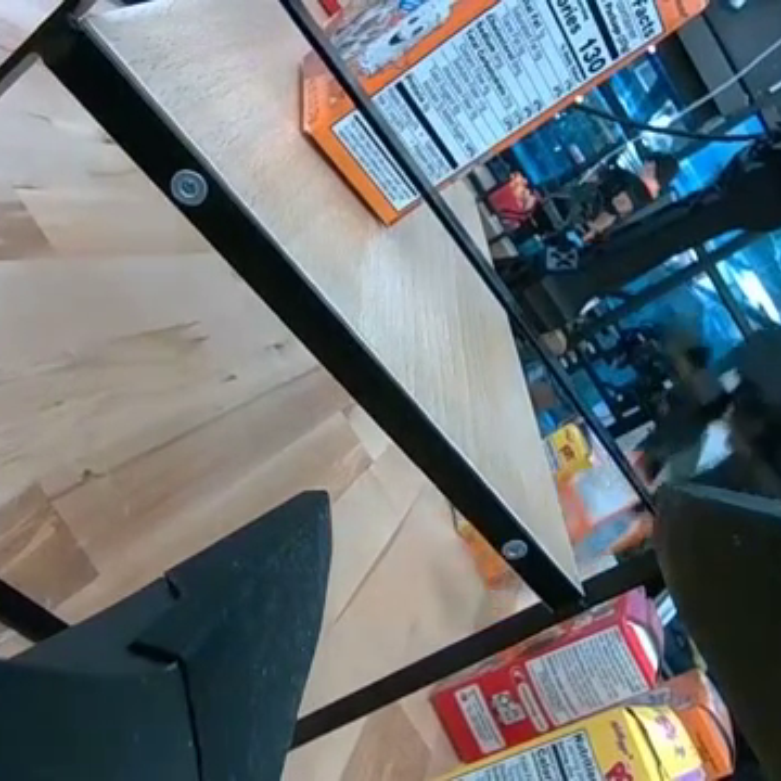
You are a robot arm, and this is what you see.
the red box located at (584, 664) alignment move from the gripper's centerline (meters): 0.074 to the right, 0.204 down
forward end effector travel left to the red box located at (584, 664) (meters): 0.202
